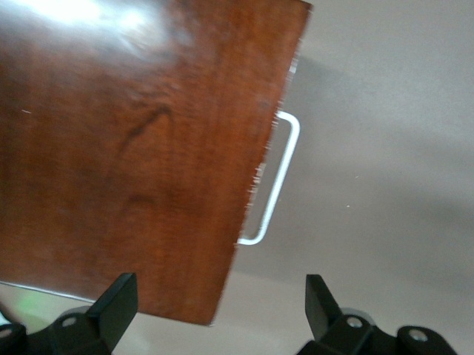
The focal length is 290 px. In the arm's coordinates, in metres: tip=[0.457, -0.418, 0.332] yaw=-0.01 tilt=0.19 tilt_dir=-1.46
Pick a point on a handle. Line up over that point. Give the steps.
Handle: pixel (261, 234)
Where the gripper would land: (225, 208)
Gap right in the picture ≈ 0.055 m
Gap up in the picture ≈ -0.135 m
Picture right, in the arm's axes = (cos(yaw), sin(yaw)) = (cos(-0.01), sin(-0.01)) = (1.000, -0.010)
Picture up, in the arm's axes = (-sin(yaw), cos(yaw)) = (0.010, 1.000)
Move = gap right · picture right + gap up · picture up = 0.055 · (1.000, -0.010) + (-0.135) · (0.010, 1.000) = (0.054, -0.136) m
New position = tip + move = (0.457, -0.418) + (0.054, -0.136) = (0.511, -0.554) m
Length of the move = √(0.054² + (-0.136)²) = 0.146 m
Already lined up (within 0.02 m)? 0.146 ≥ 0.02, so no
